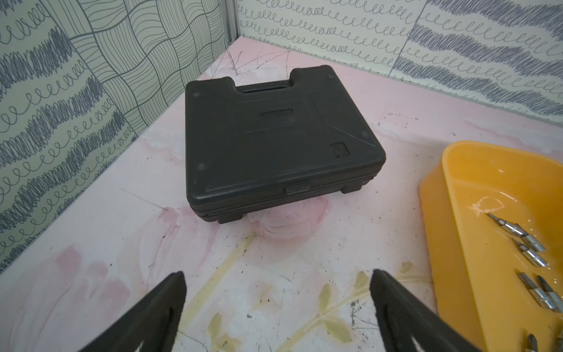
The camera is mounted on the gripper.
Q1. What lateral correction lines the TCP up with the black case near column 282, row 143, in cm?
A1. 0.5 right

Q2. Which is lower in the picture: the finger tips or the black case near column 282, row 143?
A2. the finger tips

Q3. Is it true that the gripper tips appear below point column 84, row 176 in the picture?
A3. yes

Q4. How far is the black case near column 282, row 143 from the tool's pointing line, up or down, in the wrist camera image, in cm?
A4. 1.1 up

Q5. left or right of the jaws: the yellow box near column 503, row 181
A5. right

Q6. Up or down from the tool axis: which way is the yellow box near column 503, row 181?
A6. down

